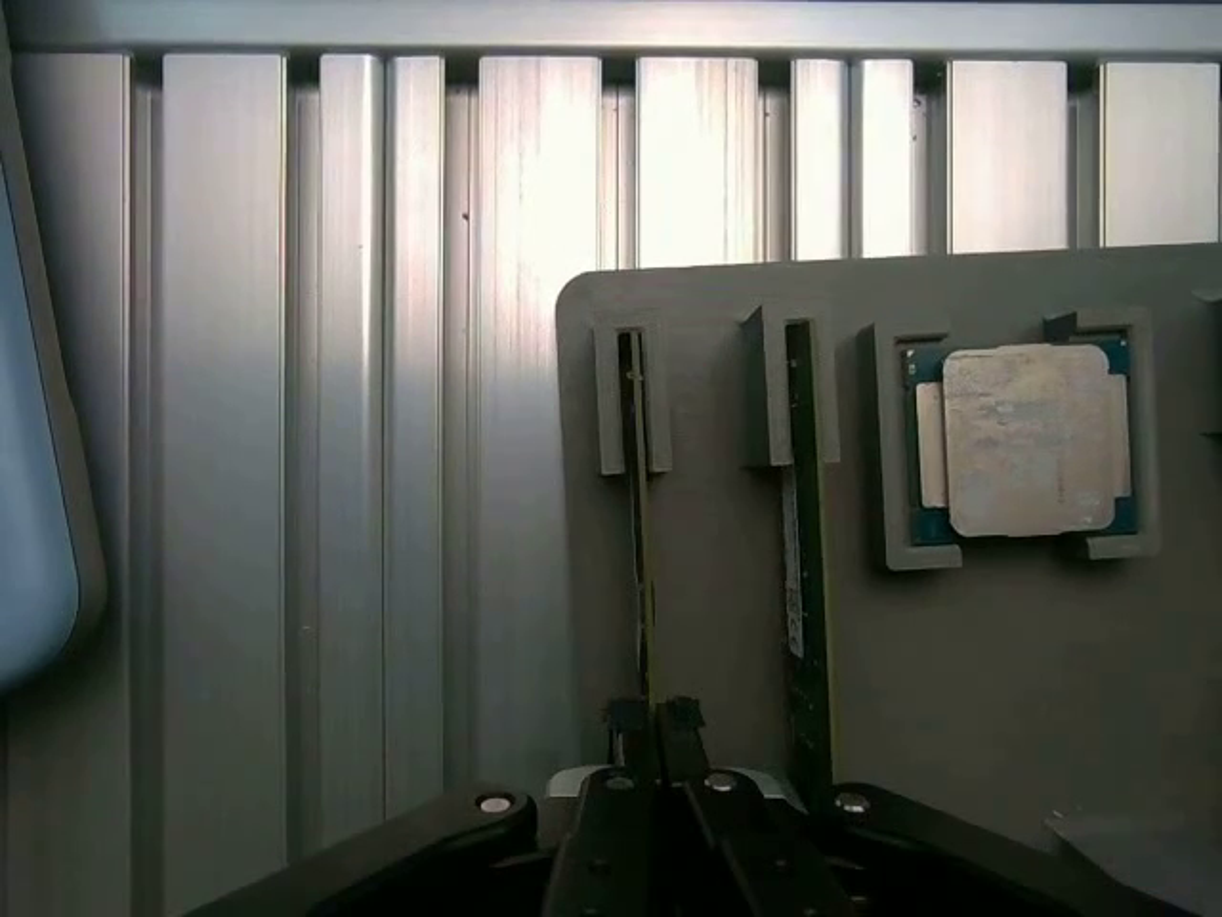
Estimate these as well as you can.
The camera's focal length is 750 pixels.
Operator: The square silver processor is how far from the camera?
Robot: around 169 mm
Operator: is the square silver processor thinner than 30 mm across
Robot: no
